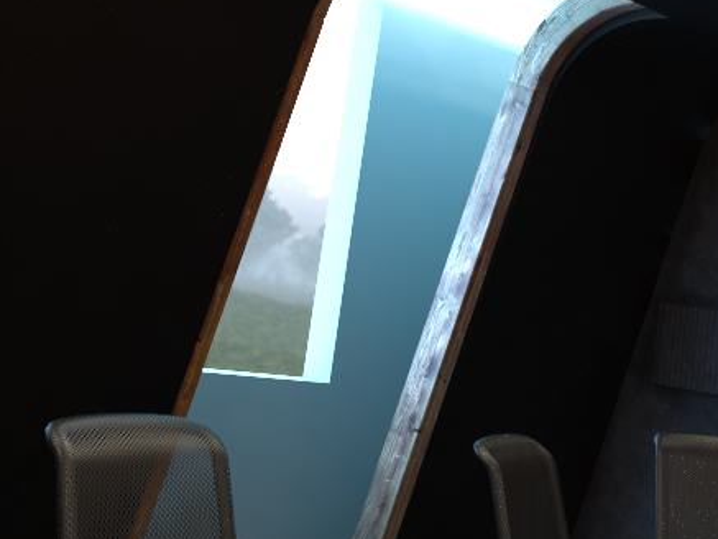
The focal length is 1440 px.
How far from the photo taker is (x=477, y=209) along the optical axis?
7.43 metres

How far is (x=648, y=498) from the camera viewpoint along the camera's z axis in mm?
8538

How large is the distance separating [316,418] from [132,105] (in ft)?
9.55

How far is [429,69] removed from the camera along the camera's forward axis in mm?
8474

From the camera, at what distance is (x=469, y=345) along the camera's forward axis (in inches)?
297

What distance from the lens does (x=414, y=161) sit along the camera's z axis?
27.7 feet

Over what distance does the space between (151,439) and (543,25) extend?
4702mm

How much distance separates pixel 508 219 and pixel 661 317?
1.57m

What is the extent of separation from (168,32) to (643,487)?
14.2 ft

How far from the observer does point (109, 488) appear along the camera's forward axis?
9.38ft

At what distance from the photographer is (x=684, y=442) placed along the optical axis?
5463 millimetres

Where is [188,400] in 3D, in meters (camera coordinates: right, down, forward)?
(-0.72, 0.53, 6.37)

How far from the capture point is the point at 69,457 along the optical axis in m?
2.76

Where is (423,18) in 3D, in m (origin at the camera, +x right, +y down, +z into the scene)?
(0.38, -1.44, 8.39)

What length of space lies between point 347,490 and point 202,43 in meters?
3.34

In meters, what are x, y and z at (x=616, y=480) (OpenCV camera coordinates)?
(1.46, 1.15, 8.68)

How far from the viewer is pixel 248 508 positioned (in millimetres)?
7741
